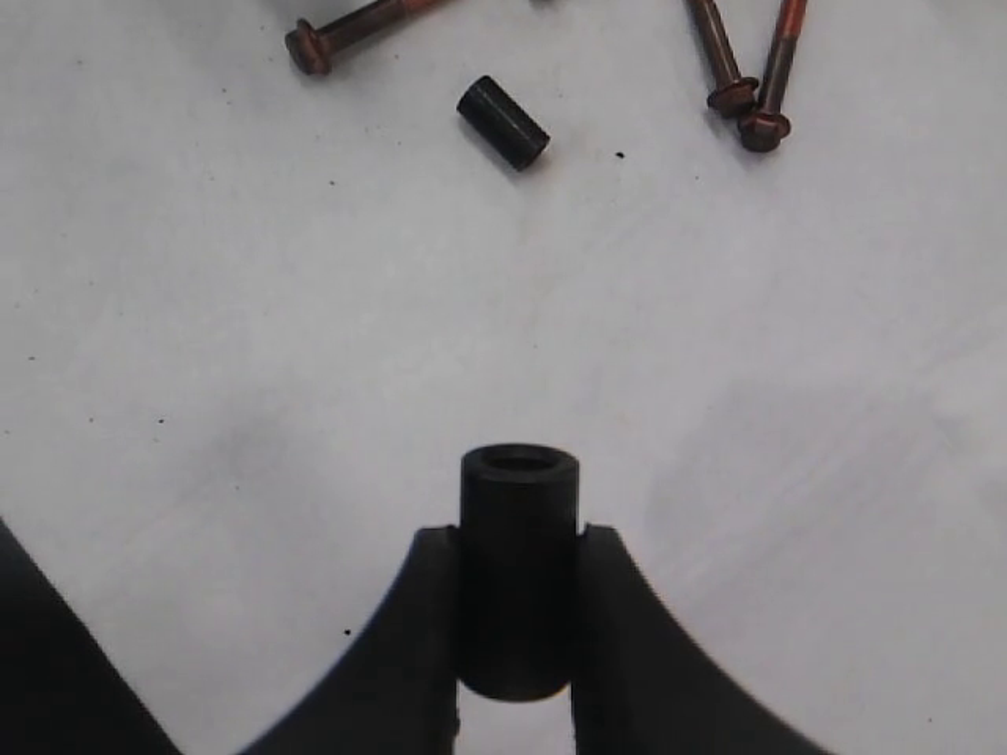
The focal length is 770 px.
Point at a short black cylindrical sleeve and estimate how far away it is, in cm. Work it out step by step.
Position in the image: (520, 491)
Endpoints: (514, 700), (520, 444)
Apparent size = sqrt((520 - 514)**2 + (700 - 444)**2) = 256 px
Real size ~ 3.7 cm
Depth = focal length * real size / apparent size = 770 * 3.7 / 256 = 11.1 cm
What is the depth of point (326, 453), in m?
0.295
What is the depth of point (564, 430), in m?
0.307
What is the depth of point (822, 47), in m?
0.332
